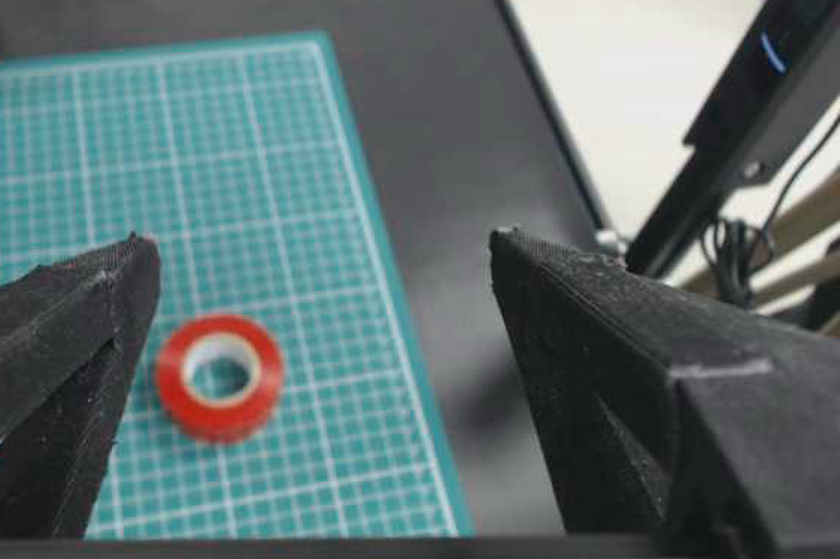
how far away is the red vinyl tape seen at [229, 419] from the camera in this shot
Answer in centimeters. About 44.9 cm
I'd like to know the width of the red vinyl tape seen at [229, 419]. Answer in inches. About 2.4 in
